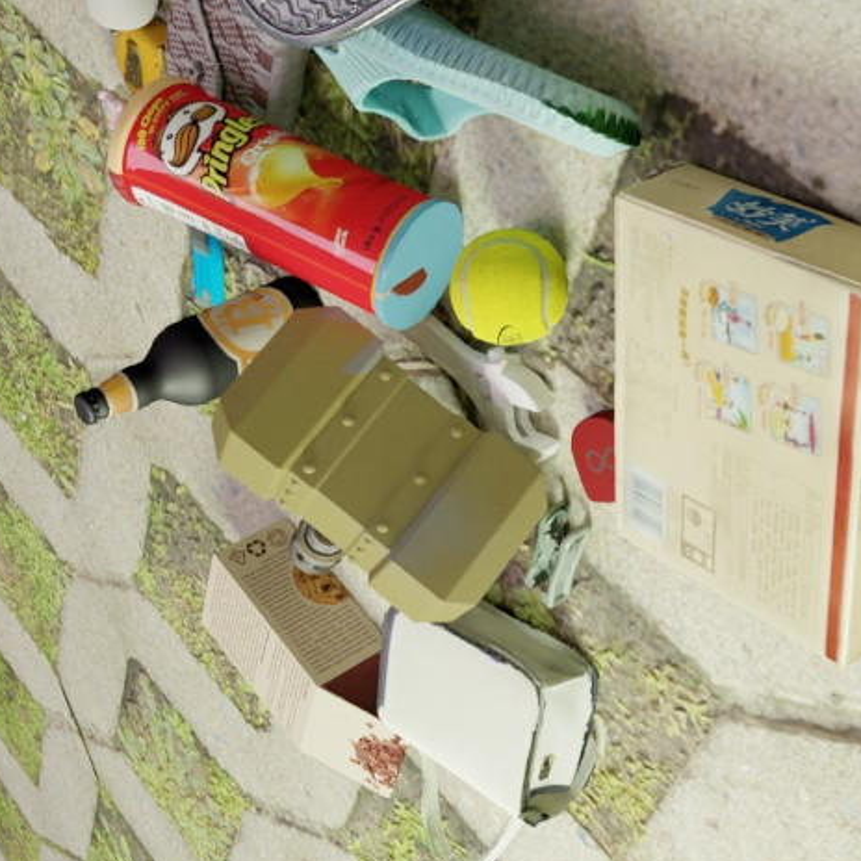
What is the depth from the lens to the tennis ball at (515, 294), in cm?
94.0
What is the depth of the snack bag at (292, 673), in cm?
131.1
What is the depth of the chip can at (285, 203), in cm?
103.6
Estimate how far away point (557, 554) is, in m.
1.028
